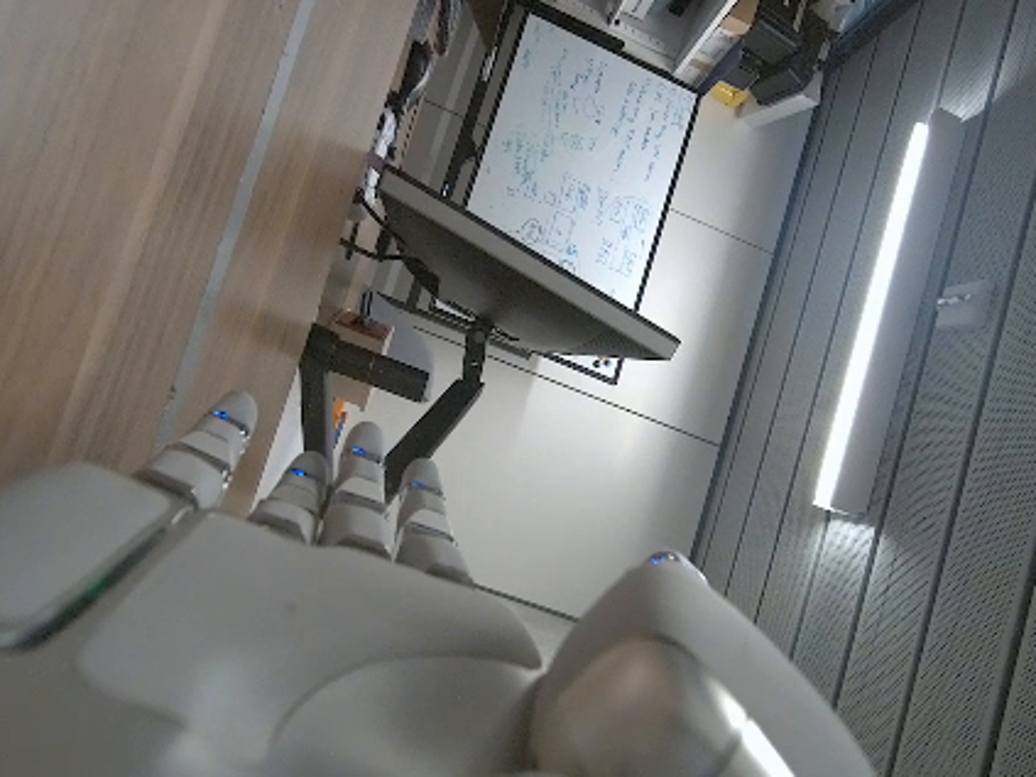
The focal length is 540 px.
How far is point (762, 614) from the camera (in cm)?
195.5
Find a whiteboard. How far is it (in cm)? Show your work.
Pixel: (591, 121)
Edges: (491, 131), (668, 189)
Apparent size = sqrt((668 - 491)^2 + (189 - 131)^2) = 186 px
Actual size ≈ 74.6 cm
Depth = focal length * actual size / apparent size = 540 * 74.6 / 186 = 216.6 cm
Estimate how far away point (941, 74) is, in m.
1.87
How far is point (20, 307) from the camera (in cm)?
14.9
